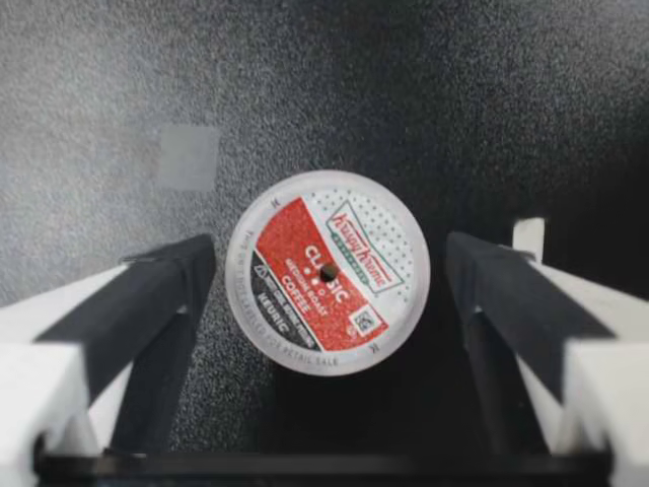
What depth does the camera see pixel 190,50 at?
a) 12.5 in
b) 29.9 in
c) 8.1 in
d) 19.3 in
c
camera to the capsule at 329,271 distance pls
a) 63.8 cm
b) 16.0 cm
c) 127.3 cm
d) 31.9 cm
b
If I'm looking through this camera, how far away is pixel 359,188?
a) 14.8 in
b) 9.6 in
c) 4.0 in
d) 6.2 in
d
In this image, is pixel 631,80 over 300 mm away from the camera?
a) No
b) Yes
a
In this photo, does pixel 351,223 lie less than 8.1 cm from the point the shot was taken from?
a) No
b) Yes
a
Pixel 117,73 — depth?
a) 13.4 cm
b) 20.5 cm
b
